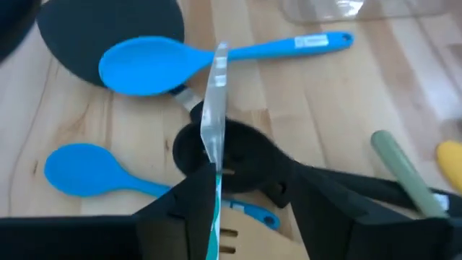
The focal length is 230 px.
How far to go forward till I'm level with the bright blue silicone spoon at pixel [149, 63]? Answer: 13.6 centimeters
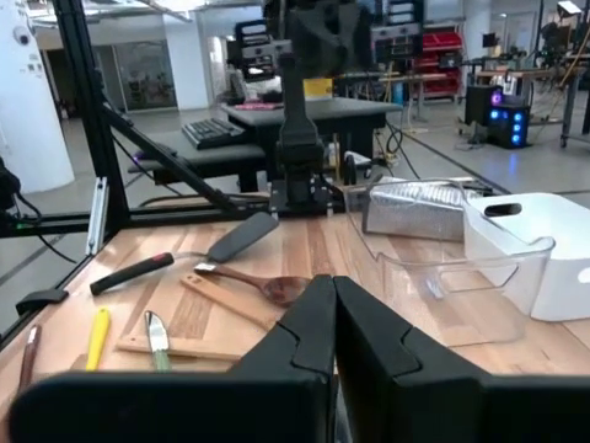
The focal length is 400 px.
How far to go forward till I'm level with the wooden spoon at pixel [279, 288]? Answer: 35.5 centimeters
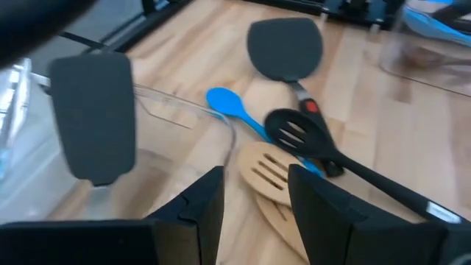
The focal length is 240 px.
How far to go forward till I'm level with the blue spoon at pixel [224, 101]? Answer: 24.6 centimeters
